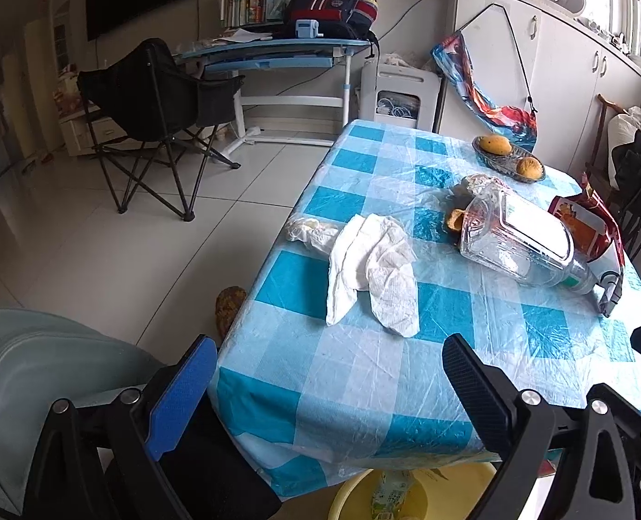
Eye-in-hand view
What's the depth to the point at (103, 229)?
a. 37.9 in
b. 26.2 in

a

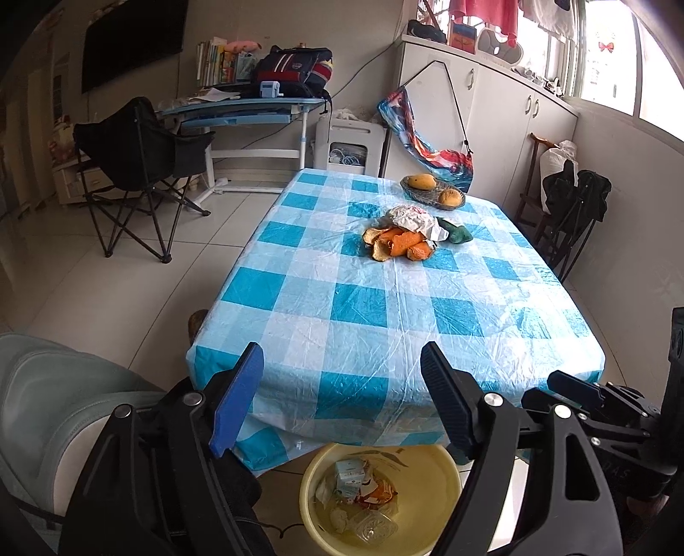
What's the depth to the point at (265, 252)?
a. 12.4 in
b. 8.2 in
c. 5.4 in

a

